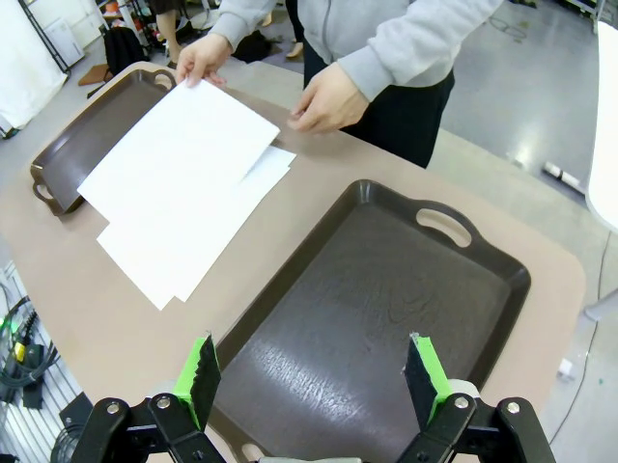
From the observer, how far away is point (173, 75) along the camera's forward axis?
69.9 cm

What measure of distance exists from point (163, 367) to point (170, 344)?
34 mm

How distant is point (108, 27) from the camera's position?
2.396 metres

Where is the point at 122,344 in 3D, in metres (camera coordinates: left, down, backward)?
(0.276, 0.152, -0.439)

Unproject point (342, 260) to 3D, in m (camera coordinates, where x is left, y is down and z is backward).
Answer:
(-0.040, 0.027, -0.464)

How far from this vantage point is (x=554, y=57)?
2.107 m

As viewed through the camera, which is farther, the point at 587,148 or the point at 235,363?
the point at 587,148

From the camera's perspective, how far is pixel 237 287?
18.32 inches

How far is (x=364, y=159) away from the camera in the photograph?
21.64 inches

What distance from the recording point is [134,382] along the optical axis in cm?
41.0

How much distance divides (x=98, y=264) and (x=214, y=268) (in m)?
0.225

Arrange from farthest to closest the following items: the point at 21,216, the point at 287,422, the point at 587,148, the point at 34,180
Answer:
the point at 587,148, the point at 34,180, the point at 21,216, the point at 287,422

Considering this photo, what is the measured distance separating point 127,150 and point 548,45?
3314mm

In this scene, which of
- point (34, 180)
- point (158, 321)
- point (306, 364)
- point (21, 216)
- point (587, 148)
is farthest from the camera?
point (587, 148)

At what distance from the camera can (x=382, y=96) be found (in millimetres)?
669

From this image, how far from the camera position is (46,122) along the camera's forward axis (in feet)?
7.969

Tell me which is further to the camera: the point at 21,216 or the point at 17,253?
the point at 21,216

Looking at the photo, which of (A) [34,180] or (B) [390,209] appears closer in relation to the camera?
(B) [390,209]

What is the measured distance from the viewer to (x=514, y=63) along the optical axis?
2.059 meters

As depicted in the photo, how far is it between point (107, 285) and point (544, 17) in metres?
4.157

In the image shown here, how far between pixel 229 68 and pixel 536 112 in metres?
2.132

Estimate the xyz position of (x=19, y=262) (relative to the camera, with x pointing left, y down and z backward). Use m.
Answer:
(0.607, 0.047, -0.538)

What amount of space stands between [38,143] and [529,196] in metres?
3.612
